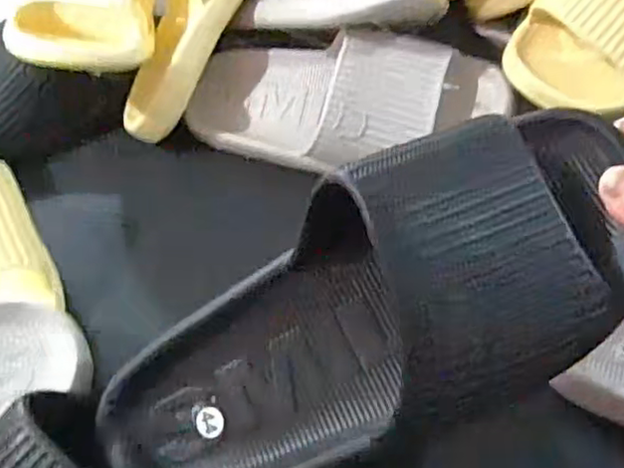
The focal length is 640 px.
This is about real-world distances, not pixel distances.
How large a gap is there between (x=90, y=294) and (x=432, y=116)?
262mm

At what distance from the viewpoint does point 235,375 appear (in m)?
0.301

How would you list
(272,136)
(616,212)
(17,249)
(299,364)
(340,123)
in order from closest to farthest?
(616,212) → (299,364) → (17,249) → (340,123) → (272,136)

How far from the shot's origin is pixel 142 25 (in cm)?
49.5

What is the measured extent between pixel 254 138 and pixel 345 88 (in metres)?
0.100

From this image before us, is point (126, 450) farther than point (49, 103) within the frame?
No

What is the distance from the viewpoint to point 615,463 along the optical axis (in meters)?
0.316

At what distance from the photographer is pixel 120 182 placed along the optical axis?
1.907 ft

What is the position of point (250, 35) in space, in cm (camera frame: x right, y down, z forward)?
(-4.9, -15.8, 51.5)

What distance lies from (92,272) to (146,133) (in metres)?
0.131

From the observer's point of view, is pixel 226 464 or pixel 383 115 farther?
pixel 383 115

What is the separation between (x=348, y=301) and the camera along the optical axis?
0.292 m

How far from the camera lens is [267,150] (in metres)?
0.514

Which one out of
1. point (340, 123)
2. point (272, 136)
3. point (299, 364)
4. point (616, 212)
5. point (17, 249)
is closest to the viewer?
point (616, 212)

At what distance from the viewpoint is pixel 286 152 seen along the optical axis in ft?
1.673

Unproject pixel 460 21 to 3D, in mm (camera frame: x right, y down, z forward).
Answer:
(121, -174, 516)

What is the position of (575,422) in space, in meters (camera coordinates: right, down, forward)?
(0.136, 0.098, 0.325)

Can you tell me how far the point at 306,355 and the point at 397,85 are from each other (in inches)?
9.19

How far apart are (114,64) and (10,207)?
0.445 feet

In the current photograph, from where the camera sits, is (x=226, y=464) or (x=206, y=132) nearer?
(x=226, y=464)

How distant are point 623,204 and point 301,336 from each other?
152 mm

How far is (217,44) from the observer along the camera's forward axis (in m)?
0.508

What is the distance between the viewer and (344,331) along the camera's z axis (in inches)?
11.50
